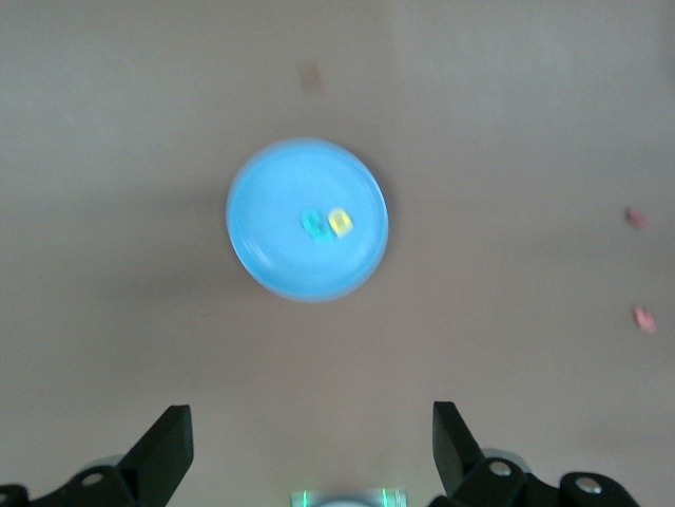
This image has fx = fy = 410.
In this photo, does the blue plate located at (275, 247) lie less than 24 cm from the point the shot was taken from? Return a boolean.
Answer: false
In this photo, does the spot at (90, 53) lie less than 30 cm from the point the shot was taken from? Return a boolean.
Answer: false
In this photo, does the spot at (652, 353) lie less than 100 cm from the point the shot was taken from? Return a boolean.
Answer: true
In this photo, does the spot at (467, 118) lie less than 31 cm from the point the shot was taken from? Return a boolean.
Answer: false
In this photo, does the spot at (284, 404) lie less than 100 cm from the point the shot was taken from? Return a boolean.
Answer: true
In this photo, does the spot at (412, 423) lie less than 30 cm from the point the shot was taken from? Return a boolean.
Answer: false
